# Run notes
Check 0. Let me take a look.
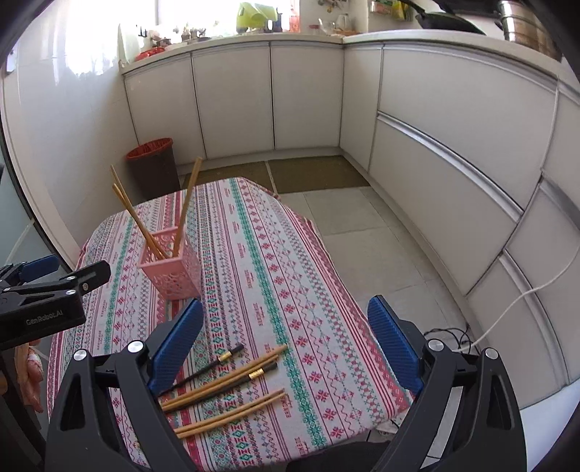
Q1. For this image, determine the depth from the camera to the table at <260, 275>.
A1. Estimated at 38.0cm.

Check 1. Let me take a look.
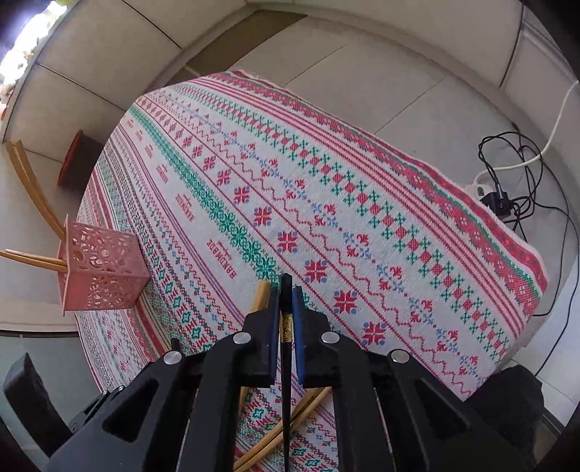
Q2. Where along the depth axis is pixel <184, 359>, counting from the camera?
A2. Roughly 6.3cm from the viewpoint.

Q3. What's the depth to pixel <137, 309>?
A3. That's 21.9cm.

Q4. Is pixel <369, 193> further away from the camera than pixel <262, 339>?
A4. Yes.

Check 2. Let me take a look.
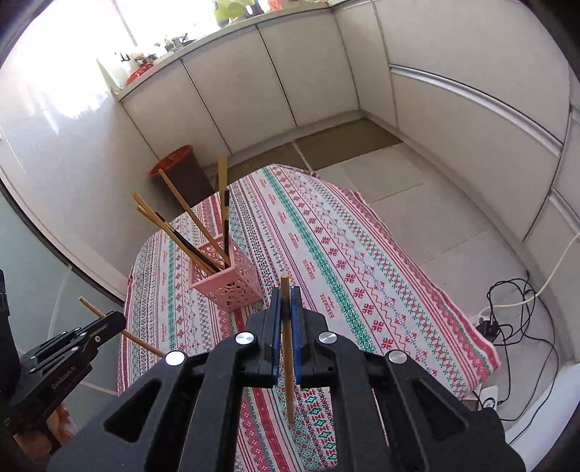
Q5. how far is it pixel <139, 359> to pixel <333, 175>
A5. The distance is about 92.6cm.

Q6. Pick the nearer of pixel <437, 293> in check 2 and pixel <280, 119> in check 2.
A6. Closer: pixel <437, 293> in check 2

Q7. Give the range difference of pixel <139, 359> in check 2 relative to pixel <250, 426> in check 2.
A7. 11.9cm, approximately.

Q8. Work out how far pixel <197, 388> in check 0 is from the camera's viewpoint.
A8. 23.3cm or so.

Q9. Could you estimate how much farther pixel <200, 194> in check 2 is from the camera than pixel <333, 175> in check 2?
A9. 14.6cm.

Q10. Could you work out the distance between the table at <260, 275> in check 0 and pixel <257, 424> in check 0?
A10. Roughly 24.2cm.

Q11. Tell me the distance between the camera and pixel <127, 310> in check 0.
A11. That's 32.0cm.

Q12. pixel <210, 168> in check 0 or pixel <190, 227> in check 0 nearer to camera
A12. Closer: pixel <190, 227> in check 0

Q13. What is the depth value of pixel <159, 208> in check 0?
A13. 52.9cm.

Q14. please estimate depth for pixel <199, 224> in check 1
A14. Estimated at 19.1cm.

